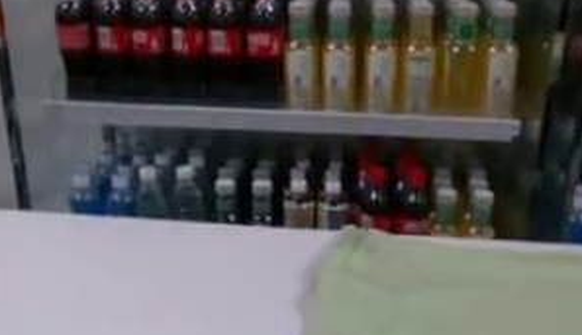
How much distance lies between pixel <351, 324> and pixel <367, 93>, point to point?
A) 286.3cm B) 46.7cm C) 156.4cm D) 85.5cm
-> D
Tell me the distance between the camera and pixel <455, 308>.
A) 73.9cm B) 21.7cm C) 40.1cm D) 136.3cm
-> C
Estimate depth: pixel <367, 93>.
A) 119.9cm B) 71.5cm C) 25.4cm D) 42.6cm
-> A
what is distance of pixel <383, 142> to the camera
A) 217.9cm B) 343.6cm C) 138.2cm D) 541.7cm
-> C
